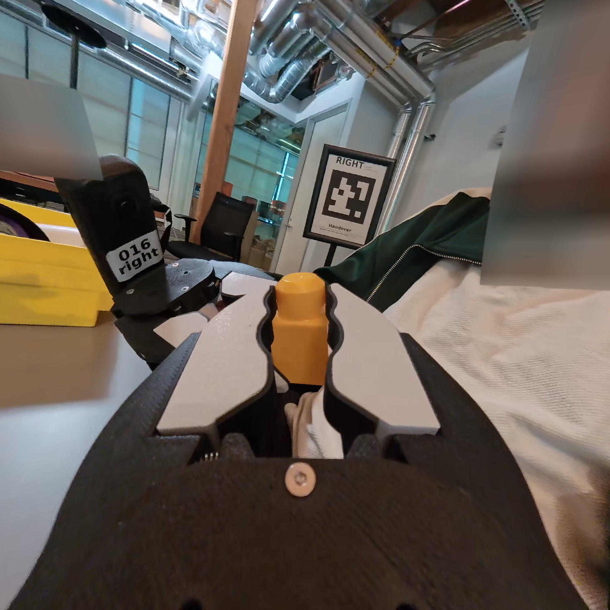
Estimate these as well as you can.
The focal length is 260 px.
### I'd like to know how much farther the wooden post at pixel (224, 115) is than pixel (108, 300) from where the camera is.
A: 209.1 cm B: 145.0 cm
A

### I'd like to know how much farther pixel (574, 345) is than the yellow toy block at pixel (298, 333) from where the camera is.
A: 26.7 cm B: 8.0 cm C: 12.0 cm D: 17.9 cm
B

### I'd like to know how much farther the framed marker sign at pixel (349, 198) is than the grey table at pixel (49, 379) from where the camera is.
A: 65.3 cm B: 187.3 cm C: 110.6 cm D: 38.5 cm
A

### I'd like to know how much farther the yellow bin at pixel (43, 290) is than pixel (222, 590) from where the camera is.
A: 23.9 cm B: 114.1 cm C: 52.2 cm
A

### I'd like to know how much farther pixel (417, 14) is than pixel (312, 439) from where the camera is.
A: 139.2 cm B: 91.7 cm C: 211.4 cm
C

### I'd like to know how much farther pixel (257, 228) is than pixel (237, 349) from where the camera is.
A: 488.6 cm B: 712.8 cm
A

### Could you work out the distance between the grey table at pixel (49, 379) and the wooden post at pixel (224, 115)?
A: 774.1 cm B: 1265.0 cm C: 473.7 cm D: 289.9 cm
D

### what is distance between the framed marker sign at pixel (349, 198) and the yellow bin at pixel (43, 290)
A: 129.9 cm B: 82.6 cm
B

